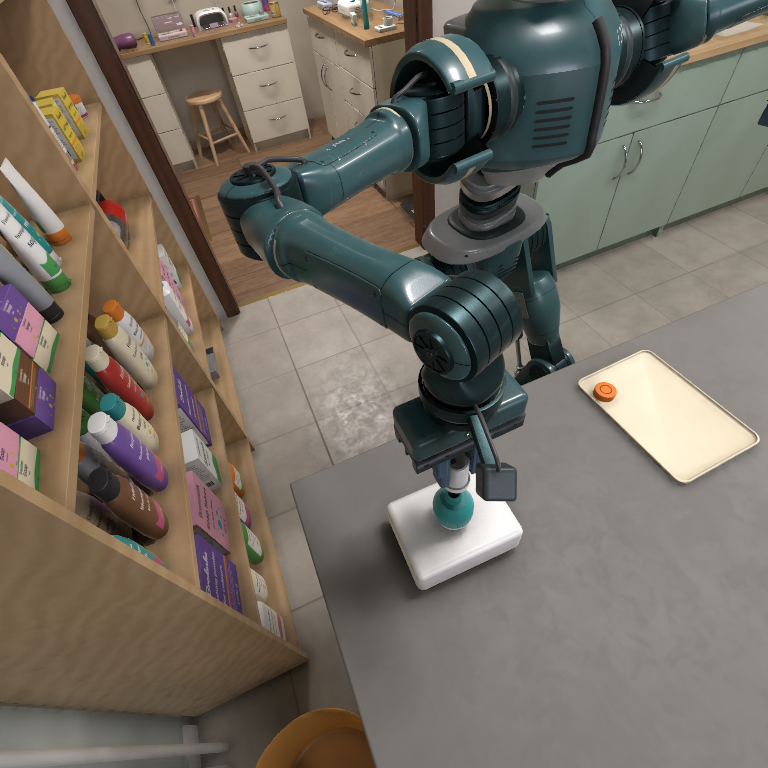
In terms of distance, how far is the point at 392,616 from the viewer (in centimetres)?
54.4

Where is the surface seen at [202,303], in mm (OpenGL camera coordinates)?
(-880, 390, -2069)

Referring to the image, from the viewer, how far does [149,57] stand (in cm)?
296.7

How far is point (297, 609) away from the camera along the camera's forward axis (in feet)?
4.386

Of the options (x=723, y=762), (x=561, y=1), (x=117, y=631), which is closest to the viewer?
(x=723, y=762)

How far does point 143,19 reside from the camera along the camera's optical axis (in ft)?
10.343

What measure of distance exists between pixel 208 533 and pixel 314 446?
775mm

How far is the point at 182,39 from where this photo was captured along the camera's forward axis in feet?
9.808

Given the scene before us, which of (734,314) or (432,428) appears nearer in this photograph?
(432,428)

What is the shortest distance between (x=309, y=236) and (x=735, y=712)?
25.62 inches

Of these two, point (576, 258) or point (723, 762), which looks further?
point (576, 258)

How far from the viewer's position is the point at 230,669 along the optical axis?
3.311 feet

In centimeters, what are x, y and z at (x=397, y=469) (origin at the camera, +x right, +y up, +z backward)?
(2.1, -13.5, -67.5)

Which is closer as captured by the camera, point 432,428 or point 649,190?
point 432,428

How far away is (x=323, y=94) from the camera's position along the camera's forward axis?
331.0 centimetres

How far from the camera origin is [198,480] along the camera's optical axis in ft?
3.315

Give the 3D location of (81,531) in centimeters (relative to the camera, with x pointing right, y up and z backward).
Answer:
(-32.5, -15.8, -45.8)

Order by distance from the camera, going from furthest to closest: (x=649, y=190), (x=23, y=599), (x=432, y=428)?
(x=649, y=190)
(x=23, y=599)
(x=432, y=428)

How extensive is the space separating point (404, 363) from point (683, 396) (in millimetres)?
1313

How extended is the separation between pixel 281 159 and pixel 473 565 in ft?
1.772

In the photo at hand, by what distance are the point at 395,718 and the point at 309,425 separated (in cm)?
135.7

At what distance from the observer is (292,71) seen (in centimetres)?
334.4

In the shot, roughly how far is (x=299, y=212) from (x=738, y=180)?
284.9cm
